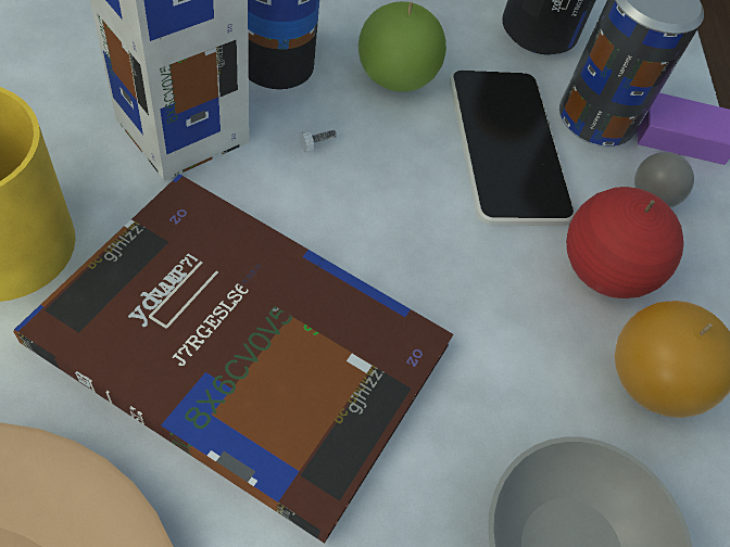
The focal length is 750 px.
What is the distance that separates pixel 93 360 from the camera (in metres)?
0.434

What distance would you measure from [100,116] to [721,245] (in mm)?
472

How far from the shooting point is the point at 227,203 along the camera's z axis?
0.505 m

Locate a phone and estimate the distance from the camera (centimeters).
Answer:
[510,150], 57.4 centimeters

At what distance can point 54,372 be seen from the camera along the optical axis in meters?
0.444

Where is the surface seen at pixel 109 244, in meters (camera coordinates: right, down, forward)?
(-0.160, -0.018, 0.477)

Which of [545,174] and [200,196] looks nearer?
[200,196]

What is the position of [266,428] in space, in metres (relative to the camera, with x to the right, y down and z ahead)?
(-0.055, 0.087, 0.424)

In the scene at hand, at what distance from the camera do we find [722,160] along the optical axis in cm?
60.2

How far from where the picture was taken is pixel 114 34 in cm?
45.9

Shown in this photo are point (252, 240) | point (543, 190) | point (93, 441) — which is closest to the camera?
point (93, 441)

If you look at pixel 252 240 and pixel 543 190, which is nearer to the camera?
pixel 252 240

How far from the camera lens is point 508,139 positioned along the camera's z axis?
58.0cm

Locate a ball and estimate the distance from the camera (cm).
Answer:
(666,177), 53.8 cm

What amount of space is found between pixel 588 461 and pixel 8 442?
31.8 cm

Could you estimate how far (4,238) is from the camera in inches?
16.56

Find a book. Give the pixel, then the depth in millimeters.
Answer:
[241, 351], 448 millimeters

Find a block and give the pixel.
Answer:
[690, 129]

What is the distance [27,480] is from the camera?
39.8 cm

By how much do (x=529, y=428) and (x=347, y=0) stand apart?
0.407 meters

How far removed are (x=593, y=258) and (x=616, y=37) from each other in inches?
6.48
